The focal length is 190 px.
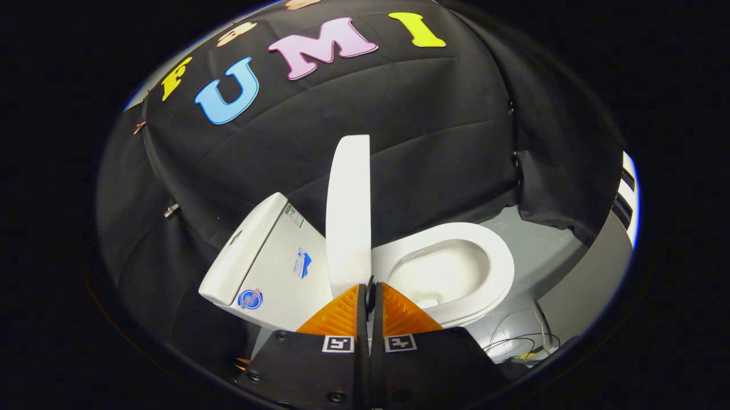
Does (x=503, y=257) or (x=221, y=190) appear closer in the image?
(x=503, y=257)

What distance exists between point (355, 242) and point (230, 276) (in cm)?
26.3

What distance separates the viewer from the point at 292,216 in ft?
1.472

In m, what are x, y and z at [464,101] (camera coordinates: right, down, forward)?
(0.388, -0.522, 0.561)

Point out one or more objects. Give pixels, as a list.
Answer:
- white lid (348, 216)

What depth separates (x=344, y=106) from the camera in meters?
0.556

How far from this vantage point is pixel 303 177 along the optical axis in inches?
27.40

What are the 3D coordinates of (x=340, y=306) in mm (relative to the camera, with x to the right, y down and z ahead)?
(-19, 70, 107)

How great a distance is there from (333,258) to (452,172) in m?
0.776

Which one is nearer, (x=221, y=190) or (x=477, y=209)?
(x=221, y=190)

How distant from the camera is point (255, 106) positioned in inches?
19.29

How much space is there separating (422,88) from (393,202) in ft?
1.856

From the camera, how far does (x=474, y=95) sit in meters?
0.539

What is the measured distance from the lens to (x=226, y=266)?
0.787 feet

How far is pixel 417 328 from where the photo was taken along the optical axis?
0.260 feet

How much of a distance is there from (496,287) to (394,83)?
77.2 cm

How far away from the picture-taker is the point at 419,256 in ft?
1.664

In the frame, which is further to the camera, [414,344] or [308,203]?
[308,203]
